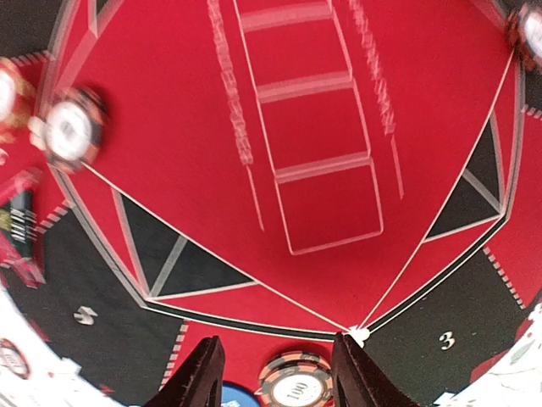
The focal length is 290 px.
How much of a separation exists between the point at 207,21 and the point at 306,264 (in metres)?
0.126

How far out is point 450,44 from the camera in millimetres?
118

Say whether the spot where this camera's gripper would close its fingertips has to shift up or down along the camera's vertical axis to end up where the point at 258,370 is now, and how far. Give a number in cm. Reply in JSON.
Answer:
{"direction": "down", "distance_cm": 4.1}

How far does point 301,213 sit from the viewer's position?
13.0 centimetres

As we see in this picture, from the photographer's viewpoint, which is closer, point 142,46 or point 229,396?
point 142,46

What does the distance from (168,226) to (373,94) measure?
0.114 metres

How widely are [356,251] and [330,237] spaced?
1.5 cm

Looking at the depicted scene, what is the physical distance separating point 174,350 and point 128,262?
0.183 ft

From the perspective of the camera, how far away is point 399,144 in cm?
12.6

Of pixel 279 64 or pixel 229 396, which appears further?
pixel 229 396

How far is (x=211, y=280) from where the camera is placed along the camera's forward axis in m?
0.134

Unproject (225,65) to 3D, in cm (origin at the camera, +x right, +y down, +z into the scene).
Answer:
(-2.1, -6.2, 12.1)

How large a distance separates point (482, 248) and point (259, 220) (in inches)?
4.98

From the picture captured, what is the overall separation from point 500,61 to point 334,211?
13.6 cm

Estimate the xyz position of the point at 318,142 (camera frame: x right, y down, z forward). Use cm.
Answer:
(2.0, -2.7, 12.6)

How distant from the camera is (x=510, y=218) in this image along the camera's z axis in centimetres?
13.1

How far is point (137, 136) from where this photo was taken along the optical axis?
125 mm

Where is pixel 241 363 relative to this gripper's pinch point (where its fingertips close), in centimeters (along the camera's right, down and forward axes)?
(-1.8, 3.6, 4.8)

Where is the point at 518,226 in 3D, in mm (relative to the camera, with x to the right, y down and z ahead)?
(151, 15, 132)

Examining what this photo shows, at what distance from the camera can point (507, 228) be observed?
0.434 ft

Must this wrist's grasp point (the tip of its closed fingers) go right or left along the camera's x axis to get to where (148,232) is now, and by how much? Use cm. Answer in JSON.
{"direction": "left", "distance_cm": 6.2}

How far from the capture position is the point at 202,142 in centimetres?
12.5

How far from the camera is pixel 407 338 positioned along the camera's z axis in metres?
0.141

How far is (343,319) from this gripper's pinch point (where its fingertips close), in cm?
5.7
